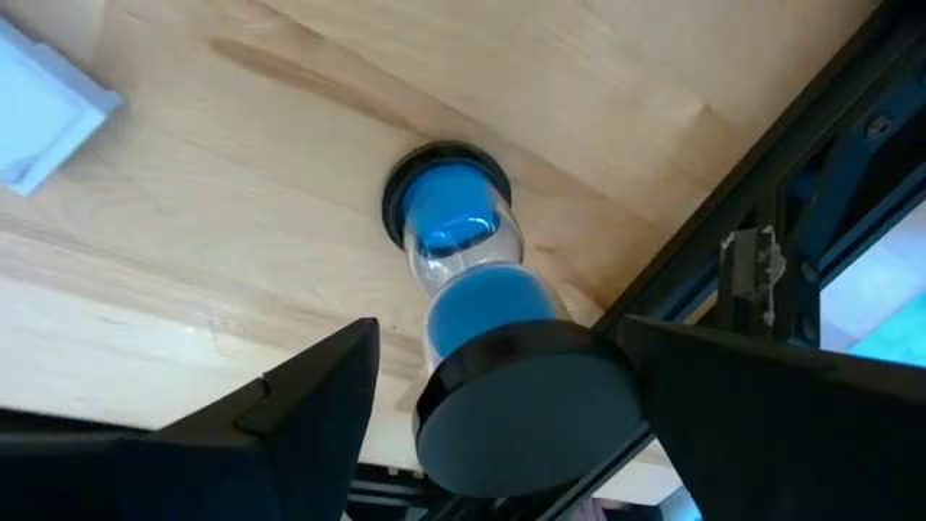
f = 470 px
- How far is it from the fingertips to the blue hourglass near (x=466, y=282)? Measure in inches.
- 0.7 in
